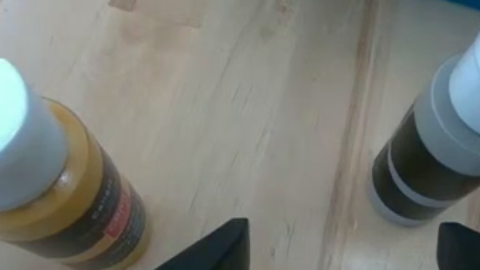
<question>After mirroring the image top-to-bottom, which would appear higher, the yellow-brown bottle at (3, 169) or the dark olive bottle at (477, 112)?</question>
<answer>The yellow-brown bottle.</answer>
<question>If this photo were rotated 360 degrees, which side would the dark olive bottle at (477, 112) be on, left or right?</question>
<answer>Right.</answer>
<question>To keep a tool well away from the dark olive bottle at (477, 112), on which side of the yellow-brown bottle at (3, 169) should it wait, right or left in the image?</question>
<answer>Left.</answer>
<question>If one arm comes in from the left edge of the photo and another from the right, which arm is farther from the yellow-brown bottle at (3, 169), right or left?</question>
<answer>Right.</answer>
